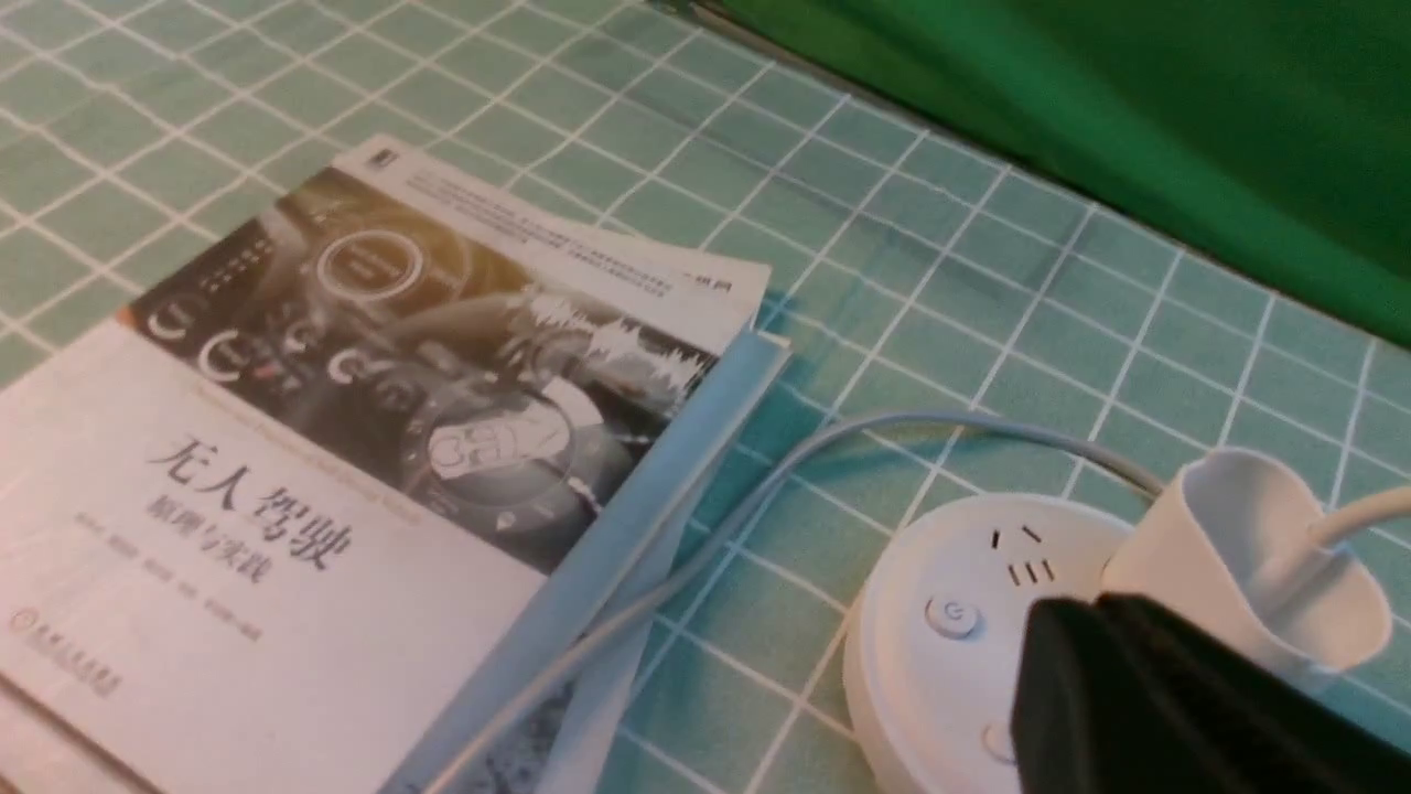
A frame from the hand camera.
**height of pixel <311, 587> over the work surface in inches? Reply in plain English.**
Relative to the work surface, the height of pixel <311, 587> is 1.5 inches.

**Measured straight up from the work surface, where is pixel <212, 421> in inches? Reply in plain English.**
Pixel <212, 421> is 1.5 inches above the work surface.

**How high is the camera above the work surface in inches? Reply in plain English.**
The camera is 12.3 inches above the work surface.

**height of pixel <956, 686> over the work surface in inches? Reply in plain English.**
Relative to the work surface, the height of pixel <956, 686> is 1.3 inches.

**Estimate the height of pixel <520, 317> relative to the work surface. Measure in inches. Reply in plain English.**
Pixel <520, 317> is 1.5 inches above the work surface.

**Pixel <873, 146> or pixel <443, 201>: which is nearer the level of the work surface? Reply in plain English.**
Of pixel <873, 146> and pixel <443, 201>, pixel <873, 146> is lower.

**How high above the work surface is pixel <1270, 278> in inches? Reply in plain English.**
Relative to the work surface, the height of pixel <1270, 278> is 0.0 inches.

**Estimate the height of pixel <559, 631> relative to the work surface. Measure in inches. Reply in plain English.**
Pixel <559, 631> is 1.1 inches above the work surface.

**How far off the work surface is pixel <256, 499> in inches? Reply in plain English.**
Relative to the work surface, the height of pixel <256, 499> is 1.5 inches.

